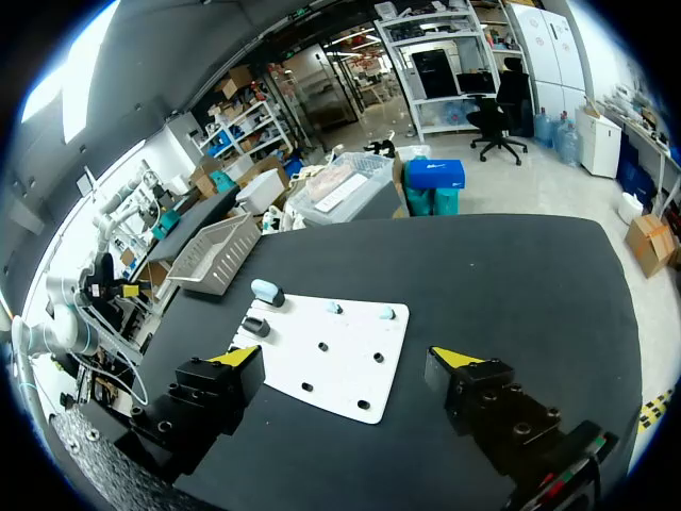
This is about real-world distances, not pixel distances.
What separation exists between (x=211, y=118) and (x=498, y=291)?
18.318 ft

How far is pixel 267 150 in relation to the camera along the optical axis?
11.166ft

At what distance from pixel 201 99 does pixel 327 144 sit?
319.7cm

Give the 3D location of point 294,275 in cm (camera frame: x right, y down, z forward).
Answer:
(-10.1, 1.6, 43.8)

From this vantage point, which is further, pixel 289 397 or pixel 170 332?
pixel 170 332

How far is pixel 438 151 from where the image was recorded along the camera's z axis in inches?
85.33

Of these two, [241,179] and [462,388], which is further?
[241,179]

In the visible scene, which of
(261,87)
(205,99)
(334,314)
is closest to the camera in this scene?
(334,314)

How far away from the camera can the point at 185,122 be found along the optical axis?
334.8 centimetres

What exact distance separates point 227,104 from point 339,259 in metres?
4.206

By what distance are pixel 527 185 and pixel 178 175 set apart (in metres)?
5.554

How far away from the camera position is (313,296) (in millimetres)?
379

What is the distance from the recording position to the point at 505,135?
1819 millimetres

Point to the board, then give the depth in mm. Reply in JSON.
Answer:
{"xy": [341, 341], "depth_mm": 291}

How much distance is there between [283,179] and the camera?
8.996ft

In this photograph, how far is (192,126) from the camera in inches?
138.49

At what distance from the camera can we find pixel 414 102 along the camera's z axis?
2196 millimetres

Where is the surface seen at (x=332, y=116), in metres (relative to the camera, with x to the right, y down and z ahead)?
(-0.311, -3.697, 4.608)
